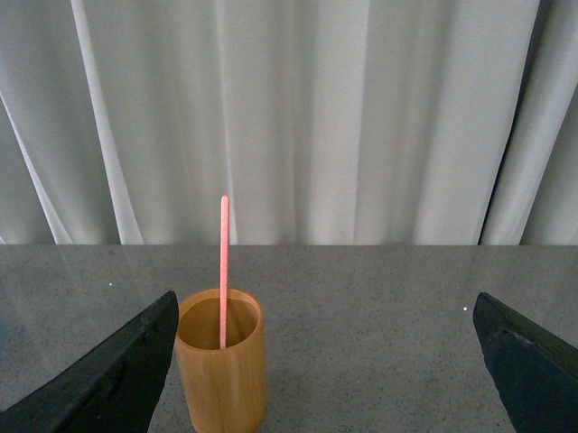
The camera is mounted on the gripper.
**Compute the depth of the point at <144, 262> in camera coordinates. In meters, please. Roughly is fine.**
About 0.62 meters.

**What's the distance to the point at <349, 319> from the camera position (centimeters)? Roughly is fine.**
About 49 centimeters.

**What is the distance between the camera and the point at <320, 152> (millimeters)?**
About 581 millimeters.

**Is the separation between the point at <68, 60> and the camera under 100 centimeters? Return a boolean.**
True

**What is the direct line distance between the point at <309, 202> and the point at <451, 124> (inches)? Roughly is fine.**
About 10 inches.

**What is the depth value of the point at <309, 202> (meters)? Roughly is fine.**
About 0.64 meters.

